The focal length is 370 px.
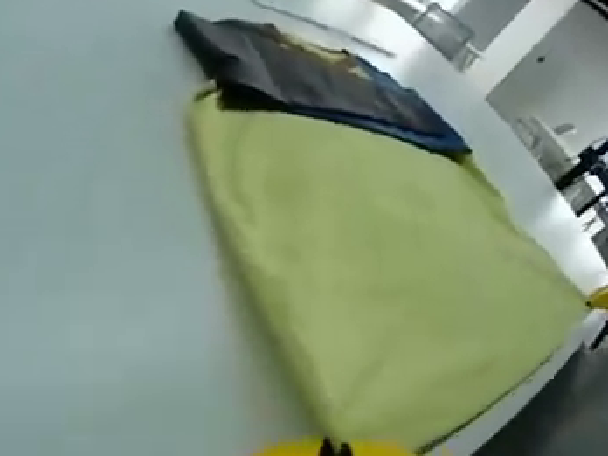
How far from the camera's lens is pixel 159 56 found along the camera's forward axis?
261 millimetres

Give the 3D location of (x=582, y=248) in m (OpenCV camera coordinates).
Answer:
(0.538, 0.019, 0.566)

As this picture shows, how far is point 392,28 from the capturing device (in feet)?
2.829

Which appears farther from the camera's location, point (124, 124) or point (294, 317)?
point (124, 124)

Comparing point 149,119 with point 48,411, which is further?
point 149,119

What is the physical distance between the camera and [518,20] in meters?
3.325

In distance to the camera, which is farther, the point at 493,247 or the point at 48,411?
the point at 493,247

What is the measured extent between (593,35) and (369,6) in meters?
4.957

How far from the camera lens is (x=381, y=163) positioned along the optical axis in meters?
0.299

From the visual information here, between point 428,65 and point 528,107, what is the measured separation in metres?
4.807

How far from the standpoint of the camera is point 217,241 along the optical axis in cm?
17.6

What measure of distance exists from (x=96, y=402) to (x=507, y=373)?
0.241m

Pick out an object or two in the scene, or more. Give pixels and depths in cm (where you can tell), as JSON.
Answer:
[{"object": "dark blue-black sheet", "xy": [317, 77], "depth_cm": 34.1}, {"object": "white table", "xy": [2, 261]}, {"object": "yellow garment", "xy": [369, 243], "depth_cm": 21.6}]

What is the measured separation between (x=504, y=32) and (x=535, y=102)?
131.7 cm

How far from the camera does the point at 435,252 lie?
245 millimetres

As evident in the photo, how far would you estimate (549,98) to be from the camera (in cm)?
407.7

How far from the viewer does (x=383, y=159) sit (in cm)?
30.5

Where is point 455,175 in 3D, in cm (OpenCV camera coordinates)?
(16.0, -6.0, 37.0)
